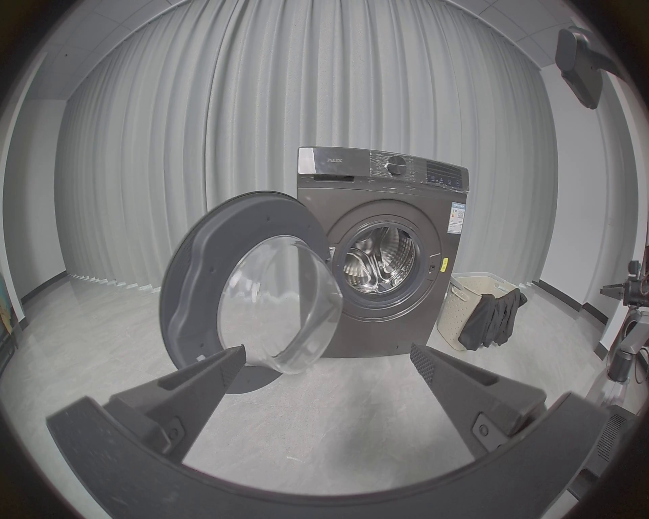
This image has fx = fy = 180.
depth to the spot at pixel (x=222, y=228): 23.3 cm
sensor-to-spot at pixel (x=386, y=193) distance: 50.5 cm
est. distance the spot at pixel (x=368, y=418) to the spot at pixel (x=386, y=193): 77.1 cm
measured distance the spot at pixel (x=442, y=299) to the spot at pixel (x=251, y=297): 72.3 cm
farthest of the spot at pixel (x=401, y=335) and the spot at pixel (x=251, y=297): The spot at pixel (x=401, y=335)
the spot at pixel (x=213, y=167) → the spot at pixel (x=401, y=335) length: 137.4 cm
proximity winner the spot at pixel (x=213, y=167) vs the spot at pixel (x=368, y=418): The spot at pixel (x=368, y=418)
camera depth of the spot at pixel (x=442, y=299): 63.9 cm
